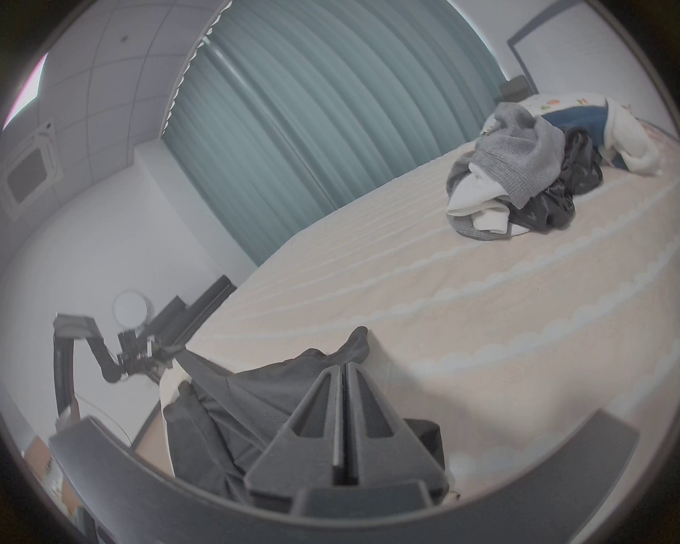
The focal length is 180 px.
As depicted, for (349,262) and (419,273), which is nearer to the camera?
(419,273)

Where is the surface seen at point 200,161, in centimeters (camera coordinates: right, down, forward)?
(-169.1, -135.1, 169.1)

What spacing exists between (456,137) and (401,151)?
0.405 m

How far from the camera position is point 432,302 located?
187mm

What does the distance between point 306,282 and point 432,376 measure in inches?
15.64

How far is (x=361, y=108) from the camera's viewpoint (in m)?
0.995

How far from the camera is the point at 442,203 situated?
35.9cm

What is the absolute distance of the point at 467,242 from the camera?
222mm

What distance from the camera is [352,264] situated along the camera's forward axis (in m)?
0.401

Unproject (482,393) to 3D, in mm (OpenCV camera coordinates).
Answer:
(100, 85, 94)

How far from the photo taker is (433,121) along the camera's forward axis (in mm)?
917

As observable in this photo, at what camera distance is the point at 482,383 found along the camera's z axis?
100mm

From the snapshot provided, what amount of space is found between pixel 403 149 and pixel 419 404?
4.728 ft

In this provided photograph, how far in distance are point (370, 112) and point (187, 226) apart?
2347 mm

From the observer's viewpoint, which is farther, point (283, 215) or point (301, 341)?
point (283, 215)

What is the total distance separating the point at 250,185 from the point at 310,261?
1648 mm

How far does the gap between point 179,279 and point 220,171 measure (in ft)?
4.463

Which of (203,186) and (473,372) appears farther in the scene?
(203,186)

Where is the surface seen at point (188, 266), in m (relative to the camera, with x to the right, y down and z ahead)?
(-1.857, -0.075, 1.859)

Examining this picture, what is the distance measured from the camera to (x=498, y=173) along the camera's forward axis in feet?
0.477

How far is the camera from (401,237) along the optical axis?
1.176 feet

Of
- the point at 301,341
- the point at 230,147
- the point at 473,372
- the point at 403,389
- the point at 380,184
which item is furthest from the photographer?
the point at 230,147

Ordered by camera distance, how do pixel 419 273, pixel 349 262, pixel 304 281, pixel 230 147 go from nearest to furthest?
pixel 419 273 → pixel 349 262 → pixel 304 281 → pixel 230 147
